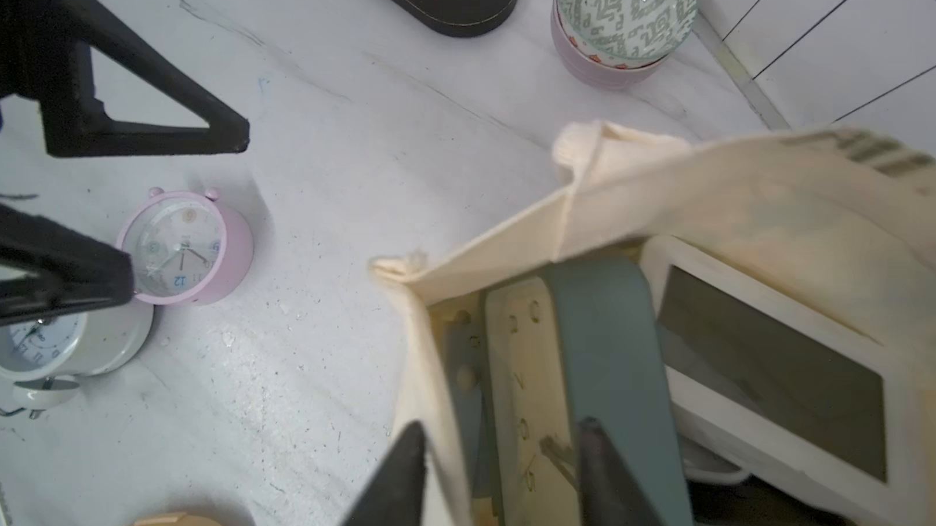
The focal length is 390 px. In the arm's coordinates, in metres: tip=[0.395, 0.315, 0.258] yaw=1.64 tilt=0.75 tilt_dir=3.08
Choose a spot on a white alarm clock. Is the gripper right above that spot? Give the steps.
White alarm clock: at (113, 340)
Spot straight below the gripper: (472, 366)
Error right in the picture ~ -0.261 m
Error up in the picture ~ 0.016 m
Picture right, in the arm's axes = (cos(yaw), sin(yaw)) = (cos(1.64), sin(1.64)) = (-0.069, 0.998)
Picture up, in the arm's axes = (-sin(yaw), cos(yaw)) = (-0.998, -0.069)
Move = error right * picture right + error up * picture up = -0.261 * (-0.069, 0.998) + 0.016 * (-0.998, -0.069) = (0.002, -0.262) m
New position = tip + move = (0.395, 0.315) + (0.002, -0.262) = (0.397, 0.053) m
Length of the move = sqrt(0.002**2 + (-0.262)**2) = 0.262 m
Lined up (within 0.02 m)? 0.262 >= 0.02, so no
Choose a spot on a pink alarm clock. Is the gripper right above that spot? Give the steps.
Pink alarm clock: at (187, 241)
Spot straight below the gripper: (472, 366)
Error right in the picture ~ -0.227 m
Error up in the picture ~ 0.086 m
Picture right, in the arm's axes = (cos(yaw), sin(yaw)) = (cos(1.64), sin(1.64)) = (-0.069, 0.998)
Picture up, in the arm's axes = (-sin(yaw), cos(yaw)) = (-0.998, -0.069)
Move = error right * picture right + error up * picture up = -0.227 * (-0.069, 0.998) + 0.086 * (-0.998, -0.069) = (-0.070, -0.232) m
New position = tip + move = (0.395, 0.315) + (-0.070, -0.232) = (0.325, 0.083) m
Length of the move = sqrt((-0.070)**2 + (-0.232)**2) = 0.242 m
Lined up (within 0.02 m)? 0.242 >= 0.02, so no
